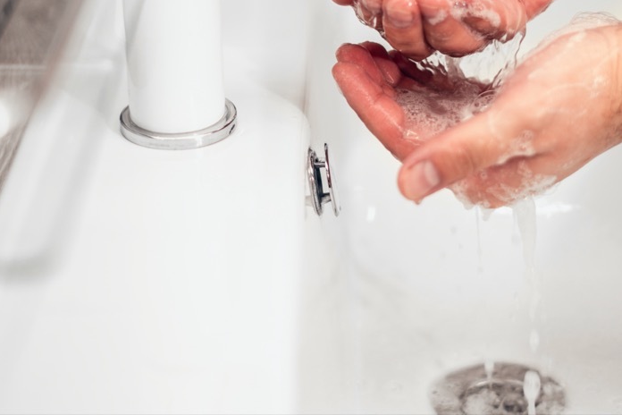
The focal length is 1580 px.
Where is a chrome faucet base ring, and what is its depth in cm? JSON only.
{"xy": [180, 136], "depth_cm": 75.8}
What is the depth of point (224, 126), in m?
0.77
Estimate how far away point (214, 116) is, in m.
0.76
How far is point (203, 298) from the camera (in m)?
0.68
